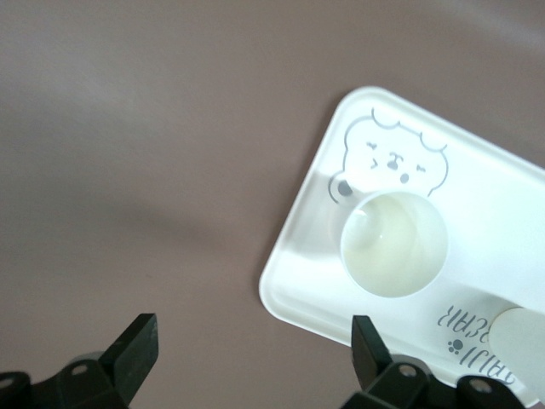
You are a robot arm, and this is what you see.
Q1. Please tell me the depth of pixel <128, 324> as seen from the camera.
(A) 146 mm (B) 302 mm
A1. (B) 302 mm

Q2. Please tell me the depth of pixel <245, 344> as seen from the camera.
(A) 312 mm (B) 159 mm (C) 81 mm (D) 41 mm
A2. (A) 312 mm

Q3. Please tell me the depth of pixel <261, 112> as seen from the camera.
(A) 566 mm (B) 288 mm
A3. (B) 288 mm

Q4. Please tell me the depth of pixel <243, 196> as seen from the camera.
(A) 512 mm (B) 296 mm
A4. (B) 296 mm

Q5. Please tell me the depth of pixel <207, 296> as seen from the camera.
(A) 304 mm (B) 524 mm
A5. (A) 304 mm

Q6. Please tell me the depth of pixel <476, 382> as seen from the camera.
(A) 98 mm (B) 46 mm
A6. (A) 98 mm

